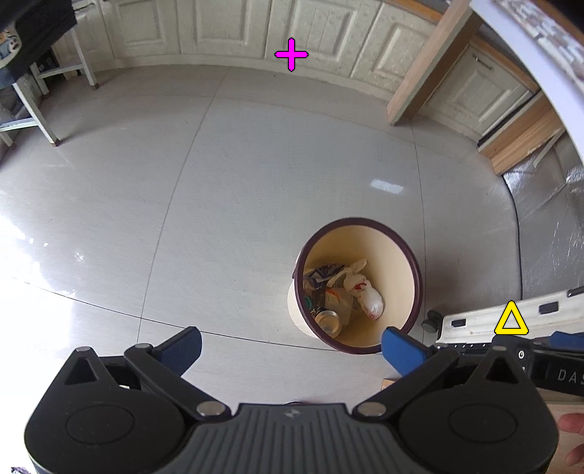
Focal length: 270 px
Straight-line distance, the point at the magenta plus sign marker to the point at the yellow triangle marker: 108.7 cm.
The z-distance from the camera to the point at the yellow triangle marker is 42.1 cm.
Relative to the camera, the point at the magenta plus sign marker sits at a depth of 80.3 cm.
